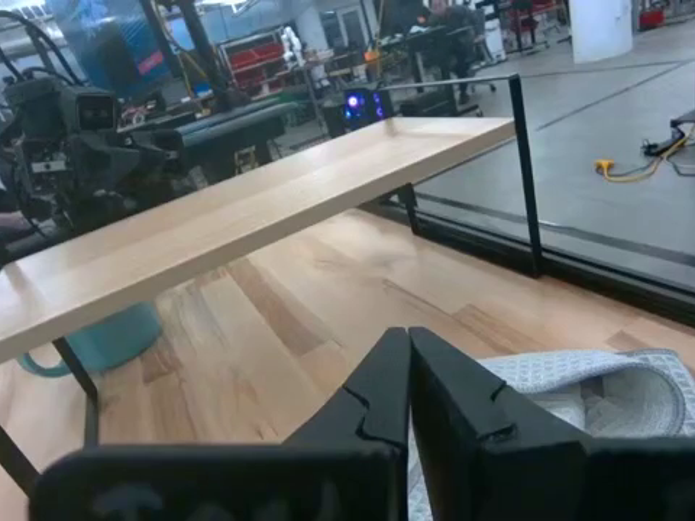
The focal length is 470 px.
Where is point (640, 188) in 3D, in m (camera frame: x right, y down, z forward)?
(1.526, -0.372, 2.390)

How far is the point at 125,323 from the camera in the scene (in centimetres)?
50.8

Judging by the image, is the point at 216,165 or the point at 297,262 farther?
the point at 216,165

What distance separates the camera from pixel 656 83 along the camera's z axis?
367.5cm

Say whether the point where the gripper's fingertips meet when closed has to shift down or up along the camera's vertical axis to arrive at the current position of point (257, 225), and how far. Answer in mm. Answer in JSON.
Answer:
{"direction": "up", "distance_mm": 42}

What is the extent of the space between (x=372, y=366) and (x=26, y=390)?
1.896 ft

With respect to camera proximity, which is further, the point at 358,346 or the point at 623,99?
the point at 623,99

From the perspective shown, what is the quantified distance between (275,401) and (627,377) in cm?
25.0

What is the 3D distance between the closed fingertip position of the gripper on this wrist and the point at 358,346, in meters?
0.31

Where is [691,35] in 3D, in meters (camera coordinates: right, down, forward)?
(3.049, -1.995, 4.053)

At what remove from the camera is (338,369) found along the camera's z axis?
390 millimetres

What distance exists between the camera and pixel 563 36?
4446mm

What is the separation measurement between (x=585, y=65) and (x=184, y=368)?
4858mm

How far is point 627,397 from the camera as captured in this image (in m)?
0.25

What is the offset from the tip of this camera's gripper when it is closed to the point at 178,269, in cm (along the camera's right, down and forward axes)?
(-11.3, -1.4, 17.2)

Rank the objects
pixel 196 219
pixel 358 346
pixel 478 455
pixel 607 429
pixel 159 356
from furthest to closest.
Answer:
pixel 159 356 > pixel 358 346 > pixel 196 219 > pixel 607 429 > pixel 478 455

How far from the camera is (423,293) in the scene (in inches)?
18.05

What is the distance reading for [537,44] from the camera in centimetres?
453.2

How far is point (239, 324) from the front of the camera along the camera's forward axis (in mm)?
512

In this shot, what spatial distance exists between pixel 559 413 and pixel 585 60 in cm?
489.6

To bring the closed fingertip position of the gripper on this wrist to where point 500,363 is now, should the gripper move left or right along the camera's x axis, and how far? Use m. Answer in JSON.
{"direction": "right", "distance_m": 0.083}

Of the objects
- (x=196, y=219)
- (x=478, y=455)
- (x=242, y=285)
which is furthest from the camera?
(x=242, y=285)

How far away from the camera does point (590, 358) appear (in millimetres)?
260

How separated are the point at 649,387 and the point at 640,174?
2.77m

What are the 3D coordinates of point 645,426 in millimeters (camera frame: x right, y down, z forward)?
(151, 84, 231)

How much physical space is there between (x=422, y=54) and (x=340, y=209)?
14.603ft

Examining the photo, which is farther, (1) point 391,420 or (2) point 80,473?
(1) point 391,420
